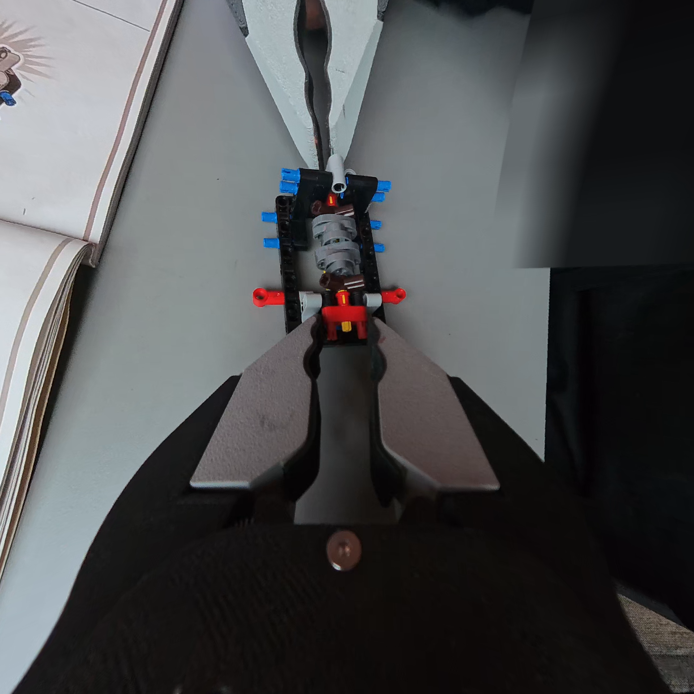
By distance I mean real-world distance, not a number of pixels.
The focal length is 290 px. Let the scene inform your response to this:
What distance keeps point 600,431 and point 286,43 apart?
27.0 cm

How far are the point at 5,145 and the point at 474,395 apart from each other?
0.739 ft

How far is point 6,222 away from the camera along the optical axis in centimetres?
12.3

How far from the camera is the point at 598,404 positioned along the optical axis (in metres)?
0.187

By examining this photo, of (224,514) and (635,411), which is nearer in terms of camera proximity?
(224,514)

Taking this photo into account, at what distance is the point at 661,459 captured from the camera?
0.151 meters

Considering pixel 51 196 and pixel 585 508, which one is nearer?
pixel 51 196

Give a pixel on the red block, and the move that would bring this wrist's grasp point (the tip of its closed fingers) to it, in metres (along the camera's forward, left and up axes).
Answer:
[343, 318], offset (-0.010, 0.002, -0.001)

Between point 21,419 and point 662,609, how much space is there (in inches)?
15.36

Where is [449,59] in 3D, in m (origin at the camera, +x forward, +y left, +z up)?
(0.239, -0.084, 0.236)

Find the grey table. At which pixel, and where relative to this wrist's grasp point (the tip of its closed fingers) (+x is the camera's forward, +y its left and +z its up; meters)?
(188, 337), offset (-0.008, 0.079, -0.010)

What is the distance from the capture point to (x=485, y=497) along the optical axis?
62mm

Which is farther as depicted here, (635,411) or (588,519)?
(588,519)

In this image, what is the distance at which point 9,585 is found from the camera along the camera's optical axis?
0.362ft

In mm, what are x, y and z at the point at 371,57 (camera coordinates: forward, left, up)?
(133, -11, 132)

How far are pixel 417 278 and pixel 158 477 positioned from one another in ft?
0.563

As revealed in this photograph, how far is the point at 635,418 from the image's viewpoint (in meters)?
0.164

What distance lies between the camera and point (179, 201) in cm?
15.5

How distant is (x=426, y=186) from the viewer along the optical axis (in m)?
0.208
